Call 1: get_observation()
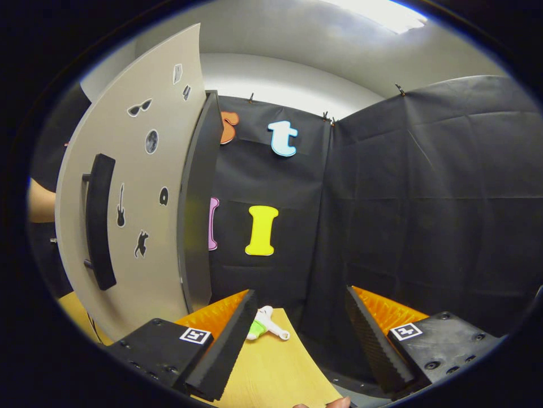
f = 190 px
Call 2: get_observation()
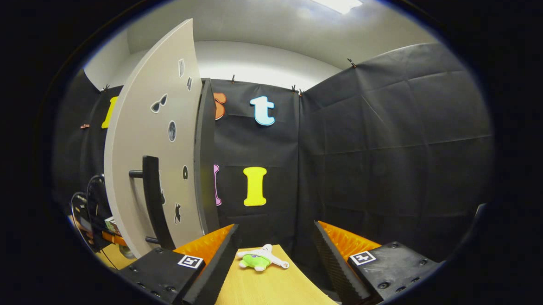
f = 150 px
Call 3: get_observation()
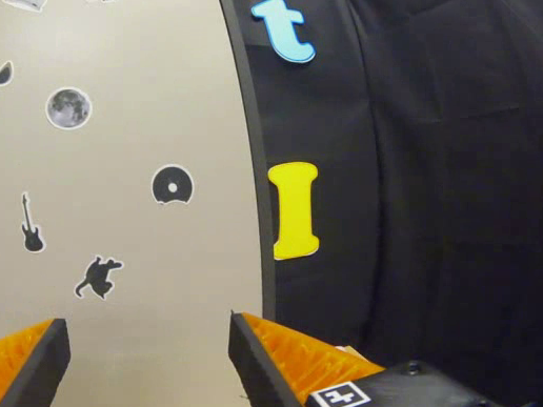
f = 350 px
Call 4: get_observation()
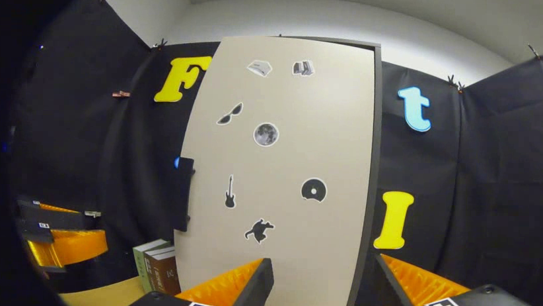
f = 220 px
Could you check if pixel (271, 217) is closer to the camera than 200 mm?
no
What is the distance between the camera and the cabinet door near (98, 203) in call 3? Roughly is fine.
319 mm
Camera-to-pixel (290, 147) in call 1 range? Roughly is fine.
1083 mm
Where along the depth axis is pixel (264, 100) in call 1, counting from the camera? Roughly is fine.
1100 mm
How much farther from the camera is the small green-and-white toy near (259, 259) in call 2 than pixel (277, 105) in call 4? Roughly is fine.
110 mm
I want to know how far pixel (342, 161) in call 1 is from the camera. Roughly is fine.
1022 mm
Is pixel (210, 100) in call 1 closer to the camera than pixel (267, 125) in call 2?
yes
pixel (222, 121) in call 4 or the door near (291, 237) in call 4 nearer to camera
the door near (291, 237) in call 4
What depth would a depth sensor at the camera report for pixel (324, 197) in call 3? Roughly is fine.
1081 mm
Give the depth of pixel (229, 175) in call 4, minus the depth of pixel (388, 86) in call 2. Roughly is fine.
-131 mm
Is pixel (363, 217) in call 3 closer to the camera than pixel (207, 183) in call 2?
no
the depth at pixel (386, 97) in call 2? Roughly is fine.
559 mm
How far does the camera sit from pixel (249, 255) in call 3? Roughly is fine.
392 mm
